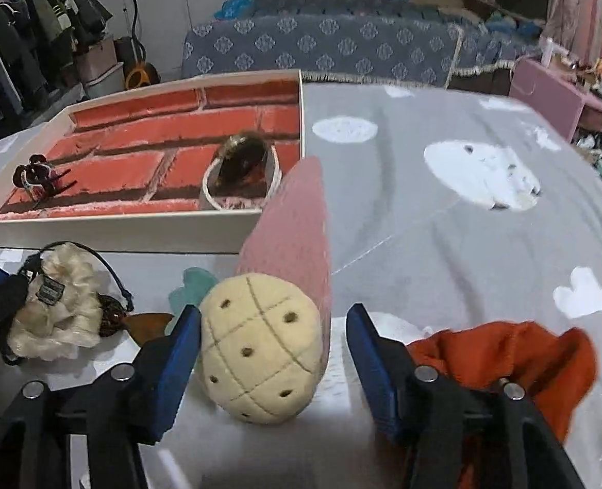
Q: From this vantage point, how far off is the cream pineapple-shaped plush hair clip at <261, 353>?
1: 55 millimeters
2: 188 millimeters
3: 102 millimeters
A: 3
Q: Can you tell how far the pink clip at <297, 225> is from the camera?
1: 70 millimeters
2: 548 millimeters
3: 139 millimeters
4: 276 millimeters
A: 3
Q: Depth to the spot at <231, 2>, please.
1: 2085 millimeters
2: 9709 millimeters
3: 4500 millimeters
4: 967 millimeters
A: 1
